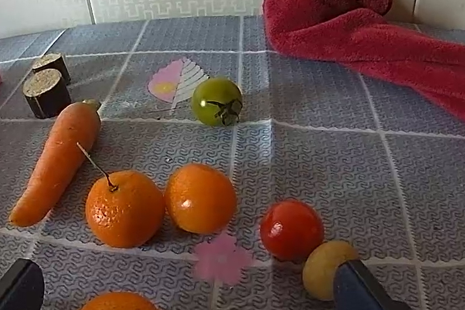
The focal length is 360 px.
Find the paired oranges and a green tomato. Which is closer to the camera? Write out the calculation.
Paired oranges: pixel (160, 207), depth ~ 17.5 cm
Green tomato: pixel (216, 101), depth ~ 22.5 cm
Depths: 17.5 < 22.5
Closer: paired oranges
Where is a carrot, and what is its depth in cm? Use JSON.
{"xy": [57, 172], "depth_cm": 20.3}
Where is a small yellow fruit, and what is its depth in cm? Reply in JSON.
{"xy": [325, 266], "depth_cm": 14.1}
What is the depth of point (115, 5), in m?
0.395
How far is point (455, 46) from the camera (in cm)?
21.2
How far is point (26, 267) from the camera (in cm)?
9.3
